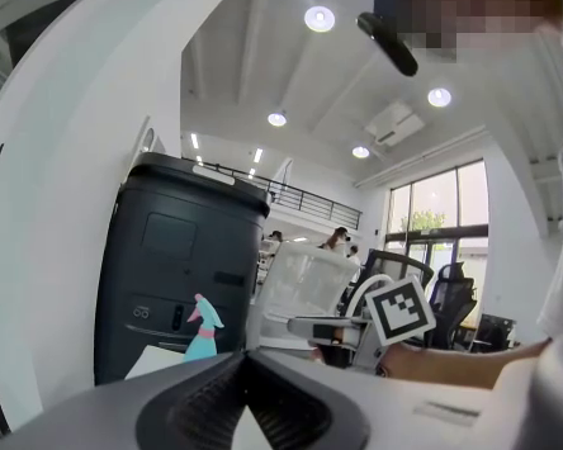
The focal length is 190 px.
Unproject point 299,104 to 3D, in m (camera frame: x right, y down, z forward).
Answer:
(0.633, -3.546, 5.419)

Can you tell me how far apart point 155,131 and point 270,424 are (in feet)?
7.857

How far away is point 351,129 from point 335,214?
2.828m

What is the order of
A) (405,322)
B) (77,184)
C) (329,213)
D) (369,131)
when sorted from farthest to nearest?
(329,213) → (369,131) → (77,184) → (405,322)

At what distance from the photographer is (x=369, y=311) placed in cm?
21.6

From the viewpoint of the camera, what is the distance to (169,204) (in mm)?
515

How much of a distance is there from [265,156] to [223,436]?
22.009ft

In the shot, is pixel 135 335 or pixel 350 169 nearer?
pixel 135 335

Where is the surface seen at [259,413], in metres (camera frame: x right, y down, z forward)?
(-0.007, 0.105, 0.075)

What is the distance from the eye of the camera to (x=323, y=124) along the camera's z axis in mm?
5887

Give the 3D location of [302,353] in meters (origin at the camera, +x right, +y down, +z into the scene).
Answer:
(0.119, 0.582, 0.767)

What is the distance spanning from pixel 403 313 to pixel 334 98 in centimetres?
612.4

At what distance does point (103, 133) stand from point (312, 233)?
6612 mm

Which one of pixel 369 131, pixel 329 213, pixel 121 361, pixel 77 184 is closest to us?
pixel 77 184

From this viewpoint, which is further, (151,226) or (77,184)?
(151,226)

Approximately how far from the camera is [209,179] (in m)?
0.531

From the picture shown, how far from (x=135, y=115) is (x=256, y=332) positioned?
899 millimetres

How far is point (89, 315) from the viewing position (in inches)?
11.94

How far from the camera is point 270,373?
0.246 feet

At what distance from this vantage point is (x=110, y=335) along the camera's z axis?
0.364 m

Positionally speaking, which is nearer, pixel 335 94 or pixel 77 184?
pixel 77 184

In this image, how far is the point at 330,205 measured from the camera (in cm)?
690.6

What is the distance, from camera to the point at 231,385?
7.5cm
